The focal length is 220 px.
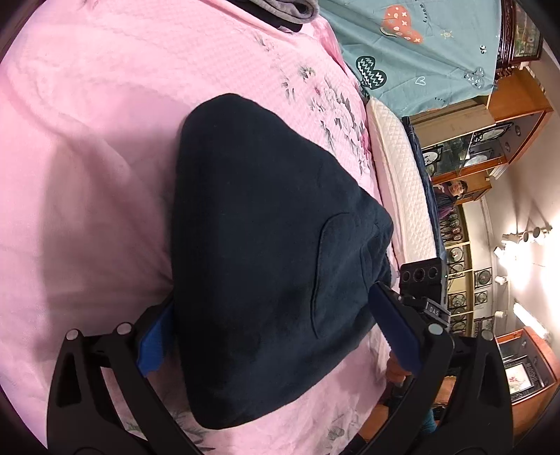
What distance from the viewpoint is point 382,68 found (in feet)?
1.719

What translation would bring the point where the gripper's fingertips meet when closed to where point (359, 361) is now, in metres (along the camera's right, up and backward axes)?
(0.113, -0.161, -0.114)

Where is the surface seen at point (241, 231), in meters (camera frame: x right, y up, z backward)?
(-0.018, -0.004, -0.099)

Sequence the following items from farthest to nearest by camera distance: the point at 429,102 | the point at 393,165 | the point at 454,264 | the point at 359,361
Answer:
the point at 454,264 > the point at 429,102 > the point at 393,165 > the point at 359,361

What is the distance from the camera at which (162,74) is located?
113 mm

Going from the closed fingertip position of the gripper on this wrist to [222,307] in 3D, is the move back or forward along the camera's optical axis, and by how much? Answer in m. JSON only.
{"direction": "back", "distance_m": 0.044}

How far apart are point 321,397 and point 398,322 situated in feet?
0.532

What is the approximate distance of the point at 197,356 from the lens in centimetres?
8.1

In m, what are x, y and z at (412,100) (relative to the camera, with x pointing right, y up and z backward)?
(0.537, 0.495, -0.646)

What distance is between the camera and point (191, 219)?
0.094 m

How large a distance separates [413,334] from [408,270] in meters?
0.273

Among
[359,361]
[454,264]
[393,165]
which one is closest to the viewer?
[359,361]

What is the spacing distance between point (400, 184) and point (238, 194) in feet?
1.934

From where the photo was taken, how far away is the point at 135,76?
9.5 cm

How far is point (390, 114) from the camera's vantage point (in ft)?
1.828

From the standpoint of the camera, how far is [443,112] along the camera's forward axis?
29.59 inches

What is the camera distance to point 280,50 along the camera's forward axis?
0.247 meters

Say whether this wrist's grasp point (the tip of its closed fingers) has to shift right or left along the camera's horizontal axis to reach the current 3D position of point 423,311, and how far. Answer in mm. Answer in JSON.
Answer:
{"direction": "right", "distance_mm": 159}

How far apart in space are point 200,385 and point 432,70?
934 millimetres

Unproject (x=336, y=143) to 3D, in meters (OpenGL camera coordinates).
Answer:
(0.097, 0.135, -0.342)

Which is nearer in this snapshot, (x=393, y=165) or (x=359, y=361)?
(x=359, y=361)

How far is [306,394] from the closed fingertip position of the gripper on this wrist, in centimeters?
12.5

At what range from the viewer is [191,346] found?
82 millimetres

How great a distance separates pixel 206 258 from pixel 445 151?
86.57 inches

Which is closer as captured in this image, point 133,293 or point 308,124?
point 133,293

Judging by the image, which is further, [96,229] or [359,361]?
[359,361]

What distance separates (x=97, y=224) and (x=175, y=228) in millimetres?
42
